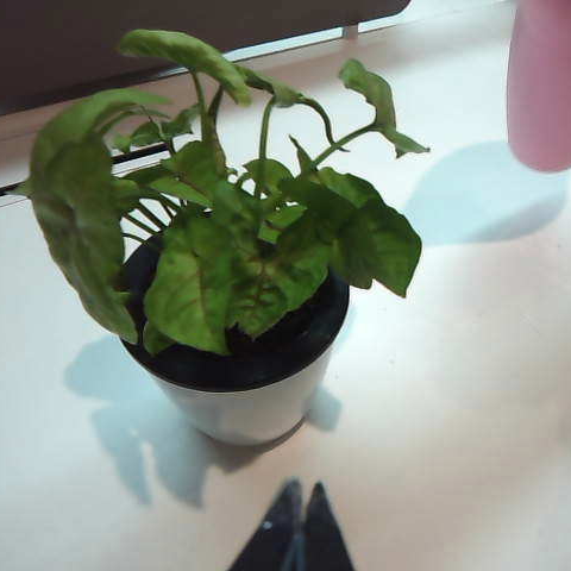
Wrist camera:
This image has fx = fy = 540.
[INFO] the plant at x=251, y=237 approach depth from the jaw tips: 14.8 centimetres.
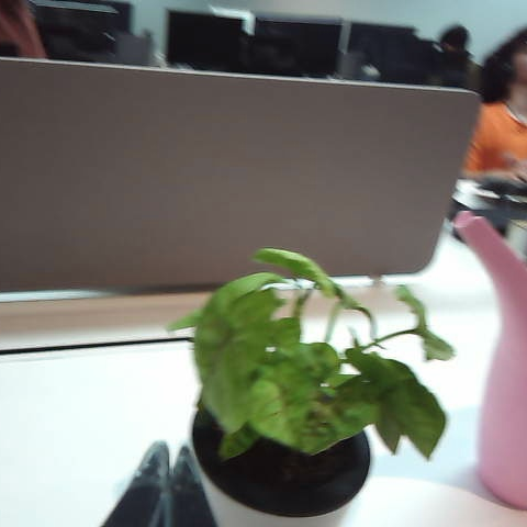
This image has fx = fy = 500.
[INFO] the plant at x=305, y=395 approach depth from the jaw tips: 14.2 centimetres.
